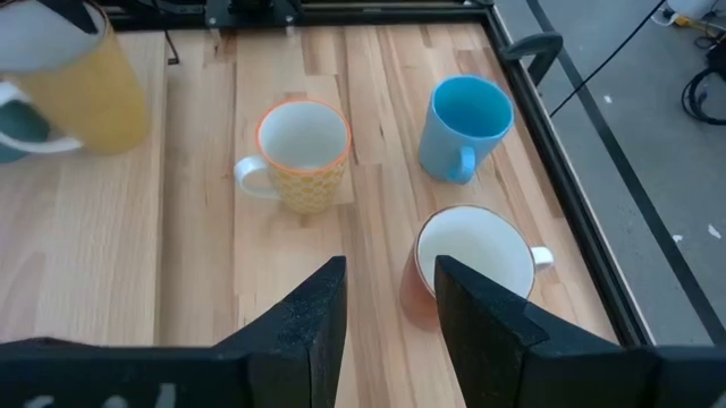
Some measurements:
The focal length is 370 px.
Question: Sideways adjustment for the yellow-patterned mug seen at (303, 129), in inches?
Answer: Looks like 2.8 inches left.

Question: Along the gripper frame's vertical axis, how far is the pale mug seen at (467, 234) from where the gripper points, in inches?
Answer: Go 2.7 inches down.

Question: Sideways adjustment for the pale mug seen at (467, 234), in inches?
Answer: Looks like 2.8 inches right.

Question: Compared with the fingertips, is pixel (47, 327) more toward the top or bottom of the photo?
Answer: Pixel (47, 327) is nearer the bottom of the photo than the fingertips.

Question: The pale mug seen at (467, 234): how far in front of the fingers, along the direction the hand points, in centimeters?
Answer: Still 17.1 centimeters.

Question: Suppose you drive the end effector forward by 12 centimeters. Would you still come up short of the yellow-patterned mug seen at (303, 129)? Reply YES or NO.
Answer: YES

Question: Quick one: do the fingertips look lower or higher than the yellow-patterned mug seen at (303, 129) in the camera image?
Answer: The fingertips are lower in the camera image.

